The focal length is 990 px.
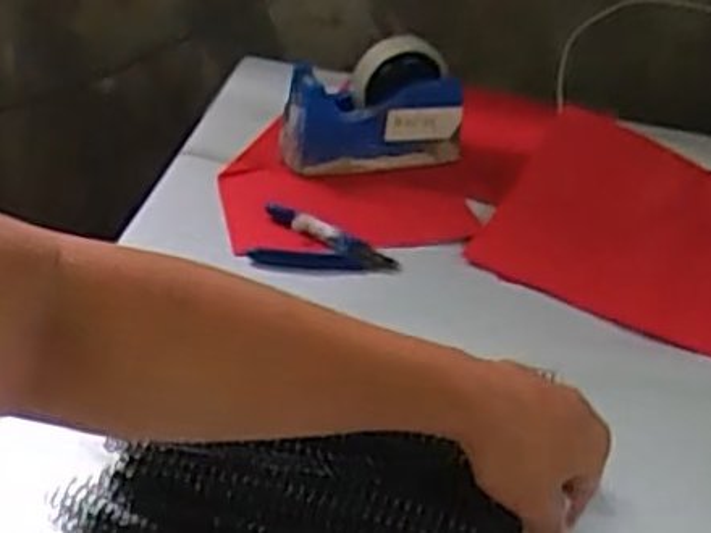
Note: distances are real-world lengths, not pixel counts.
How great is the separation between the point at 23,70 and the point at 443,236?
695 millimetres

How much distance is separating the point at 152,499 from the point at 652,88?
2.546 feet

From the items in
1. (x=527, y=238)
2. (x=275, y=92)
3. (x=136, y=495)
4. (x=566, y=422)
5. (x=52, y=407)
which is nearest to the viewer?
(x=52, y=407)

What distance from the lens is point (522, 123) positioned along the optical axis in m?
0.954

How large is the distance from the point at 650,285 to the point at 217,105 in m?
0.495

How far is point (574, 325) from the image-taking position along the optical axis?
30.08 inches

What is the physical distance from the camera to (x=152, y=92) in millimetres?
1238

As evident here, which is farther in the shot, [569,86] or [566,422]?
[569,86]

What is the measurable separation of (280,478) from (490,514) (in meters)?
0.114

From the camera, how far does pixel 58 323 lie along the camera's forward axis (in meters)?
0.371

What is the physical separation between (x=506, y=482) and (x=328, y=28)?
707 millimetres

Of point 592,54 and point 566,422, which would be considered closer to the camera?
point 566,422

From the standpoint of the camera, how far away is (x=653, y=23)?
1.050m

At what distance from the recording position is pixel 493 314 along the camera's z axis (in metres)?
0.768

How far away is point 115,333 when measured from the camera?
1.245 ft

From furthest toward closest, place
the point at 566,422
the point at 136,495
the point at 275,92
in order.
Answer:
1. the point at 275,92
2. the point at 136,495
3. the point at 566,422

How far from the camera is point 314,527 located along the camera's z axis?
1.696ft

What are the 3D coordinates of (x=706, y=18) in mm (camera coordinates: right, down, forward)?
(361, -255, 1038)

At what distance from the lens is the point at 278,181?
880 mm

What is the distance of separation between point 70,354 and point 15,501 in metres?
0.204

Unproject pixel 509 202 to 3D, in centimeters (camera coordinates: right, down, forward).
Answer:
(13.2, -5.5, 86.1)

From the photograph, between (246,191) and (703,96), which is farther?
(703,96)

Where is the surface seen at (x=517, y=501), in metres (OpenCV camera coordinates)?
(0.079, 0.115, 0.491)
